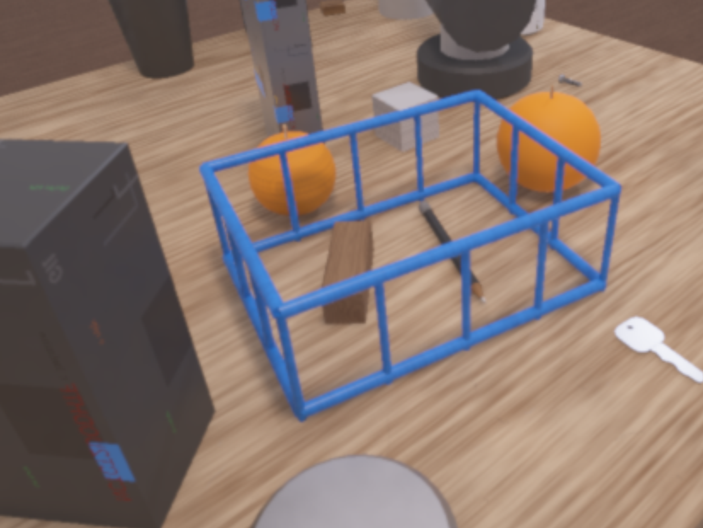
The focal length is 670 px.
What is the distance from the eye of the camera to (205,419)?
356 mm

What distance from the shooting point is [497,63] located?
61.1cm

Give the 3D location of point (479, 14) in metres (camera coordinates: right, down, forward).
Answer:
(0.115, -0.226, 0.580)

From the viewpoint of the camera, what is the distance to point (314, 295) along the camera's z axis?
31.3cm

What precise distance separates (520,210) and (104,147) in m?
0.295

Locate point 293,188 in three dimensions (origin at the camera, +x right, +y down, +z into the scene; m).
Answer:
(-0.040, -0.053, 0.468)

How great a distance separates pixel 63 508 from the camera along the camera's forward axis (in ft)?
1.050

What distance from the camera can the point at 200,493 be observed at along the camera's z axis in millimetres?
332

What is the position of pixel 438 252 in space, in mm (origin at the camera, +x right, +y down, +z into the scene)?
(43, -6, 329)

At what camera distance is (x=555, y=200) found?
41.8 centimetres

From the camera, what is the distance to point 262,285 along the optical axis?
0.323 m

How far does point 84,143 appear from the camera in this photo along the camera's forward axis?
0.269 m

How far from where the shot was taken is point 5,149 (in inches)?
10.69

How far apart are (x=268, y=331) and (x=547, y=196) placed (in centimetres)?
24.1
